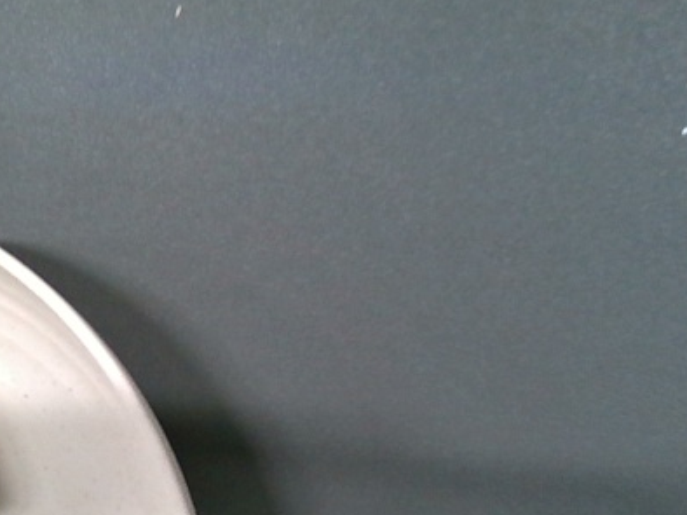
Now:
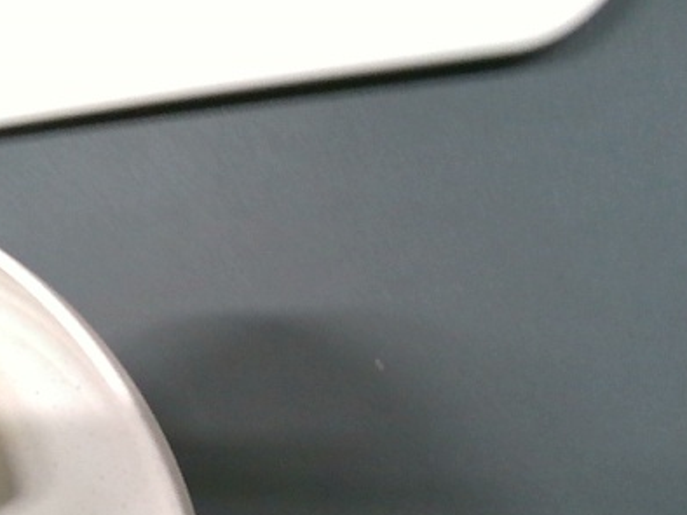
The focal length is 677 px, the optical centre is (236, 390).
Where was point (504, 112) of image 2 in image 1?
out of view
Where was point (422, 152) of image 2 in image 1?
out of view
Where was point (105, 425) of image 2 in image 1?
moved
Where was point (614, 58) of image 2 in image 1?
out of view
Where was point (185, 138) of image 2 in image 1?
out of view
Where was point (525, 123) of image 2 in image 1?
out of view
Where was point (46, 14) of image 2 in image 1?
out of view
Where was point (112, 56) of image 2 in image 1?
out of view
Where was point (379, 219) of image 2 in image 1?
out of view
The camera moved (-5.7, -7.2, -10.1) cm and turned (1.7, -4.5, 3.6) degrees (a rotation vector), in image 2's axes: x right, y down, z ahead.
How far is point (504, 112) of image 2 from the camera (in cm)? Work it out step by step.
In image 1: out of view, so can't triangulate
Depth ~ 23.0 cm
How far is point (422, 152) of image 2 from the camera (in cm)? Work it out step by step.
In image 1: out of view, so can't triangulate
Depth ~ 24.1 cm
